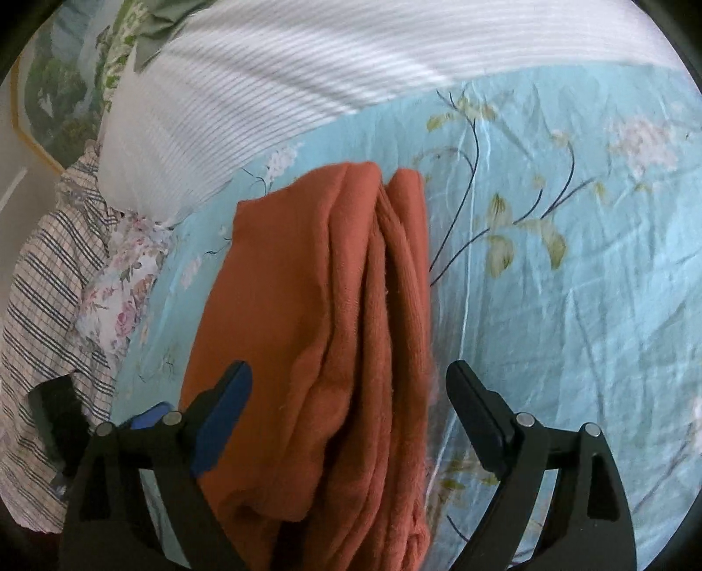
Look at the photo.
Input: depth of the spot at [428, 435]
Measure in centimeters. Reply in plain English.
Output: In this image, the depth of the spot at [428, 435] is roughly 11.3cm.
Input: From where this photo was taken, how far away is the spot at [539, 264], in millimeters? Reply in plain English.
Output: The camera is separated from the spot at [539, 264] by 109mm.
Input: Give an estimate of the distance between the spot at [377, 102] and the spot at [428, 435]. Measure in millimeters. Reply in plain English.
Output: In the real scene, the spot at [377, 102] and the spot at [428, 435] are separated by 331mm, point to point.
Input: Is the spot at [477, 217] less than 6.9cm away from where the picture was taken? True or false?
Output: false
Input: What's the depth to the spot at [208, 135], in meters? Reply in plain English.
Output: In this image, the depth of the spot at [208, 135] is roughly 0.340m.
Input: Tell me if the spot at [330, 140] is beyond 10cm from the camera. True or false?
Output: true
